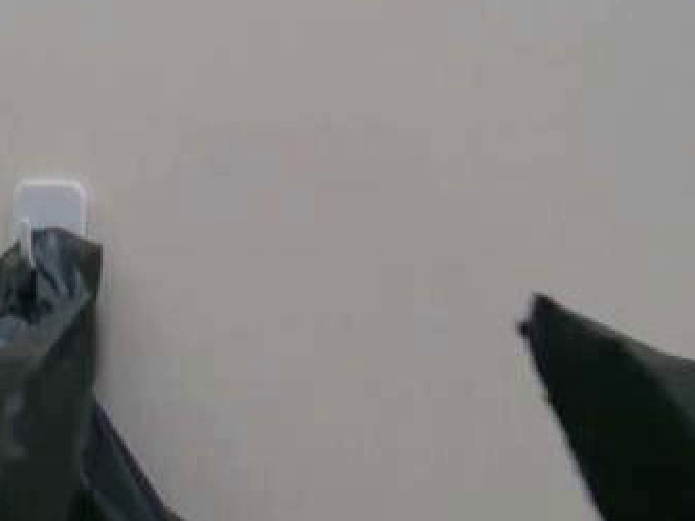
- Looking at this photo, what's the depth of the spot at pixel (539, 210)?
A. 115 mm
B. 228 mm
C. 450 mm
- C
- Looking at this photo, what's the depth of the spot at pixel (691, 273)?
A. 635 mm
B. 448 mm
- B
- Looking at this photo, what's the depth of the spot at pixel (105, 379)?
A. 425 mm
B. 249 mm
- A
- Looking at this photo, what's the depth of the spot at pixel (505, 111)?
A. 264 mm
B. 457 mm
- B
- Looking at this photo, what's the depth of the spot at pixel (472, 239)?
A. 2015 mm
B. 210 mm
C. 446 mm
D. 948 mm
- C
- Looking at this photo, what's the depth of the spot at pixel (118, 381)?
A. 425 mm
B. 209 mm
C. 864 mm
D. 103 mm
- A
